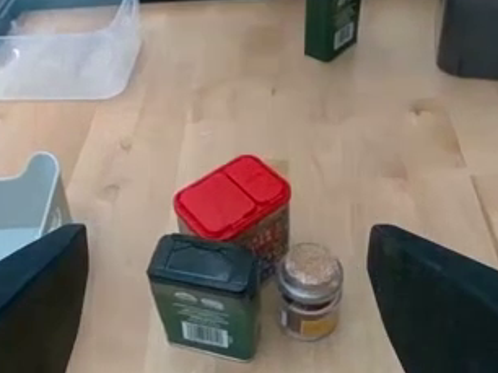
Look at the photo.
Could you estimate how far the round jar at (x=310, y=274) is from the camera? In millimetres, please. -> 301
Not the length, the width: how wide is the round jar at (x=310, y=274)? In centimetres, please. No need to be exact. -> 3
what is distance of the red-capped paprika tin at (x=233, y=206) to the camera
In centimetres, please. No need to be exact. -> 32
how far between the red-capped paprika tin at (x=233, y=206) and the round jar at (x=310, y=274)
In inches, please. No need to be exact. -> 2
